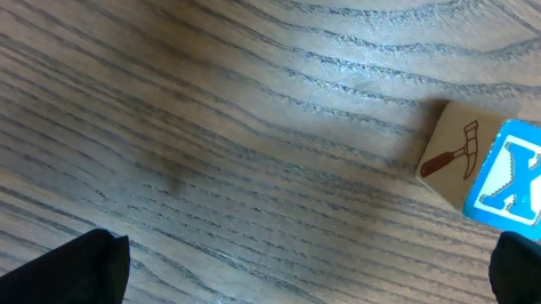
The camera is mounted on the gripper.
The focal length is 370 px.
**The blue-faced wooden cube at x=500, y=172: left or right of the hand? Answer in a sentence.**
Horizontally, the blue-faced wooden cube at x=500, y=172 is offset from the gripper to the right.

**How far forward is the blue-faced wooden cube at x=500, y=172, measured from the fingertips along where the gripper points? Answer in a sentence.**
The fingertips would come level with the blue-faced wooden cube at x=500, y=172 after a forward move of 0.017 m.

